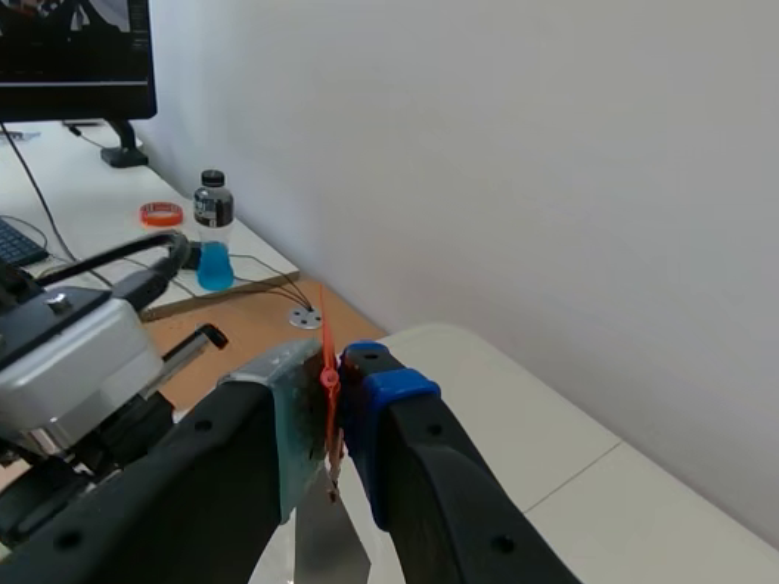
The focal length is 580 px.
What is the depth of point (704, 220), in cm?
60.8
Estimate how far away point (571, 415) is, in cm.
64.0
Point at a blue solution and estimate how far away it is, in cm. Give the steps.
Position in the image: (214, 275)
Edges: (216, 242), (216, 291)
Size in pixels = 291 - 242 = 49 px
Actual size ≈ 9.5 cm
Depth = focal length × actual size / size in pixels = 580 × 9.5 / 49 = 112.4 cm
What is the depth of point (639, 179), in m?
0.65
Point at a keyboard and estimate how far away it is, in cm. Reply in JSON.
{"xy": [15, 248], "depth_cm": 110.5}
